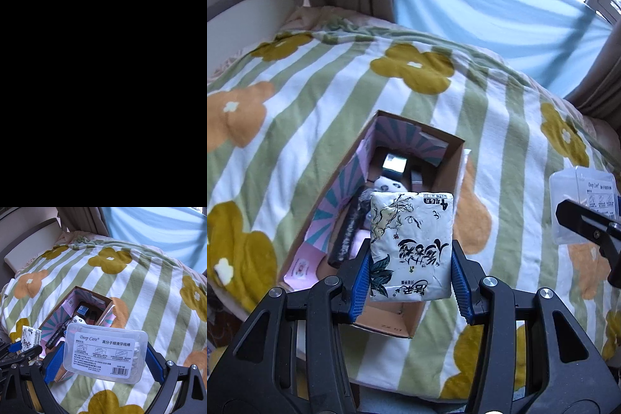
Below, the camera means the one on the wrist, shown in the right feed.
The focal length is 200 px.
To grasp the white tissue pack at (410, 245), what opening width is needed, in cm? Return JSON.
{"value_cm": 4.2}

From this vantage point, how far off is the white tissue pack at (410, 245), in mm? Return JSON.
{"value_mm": 96}

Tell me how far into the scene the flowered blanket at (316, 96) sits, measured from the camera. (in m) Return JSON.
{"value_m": 0.407}

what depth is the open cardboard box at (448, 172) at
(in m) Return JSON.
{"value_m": 0.329}

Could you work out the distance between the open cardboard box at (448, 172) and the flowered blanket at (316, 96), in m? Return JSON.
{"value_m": 0.376}

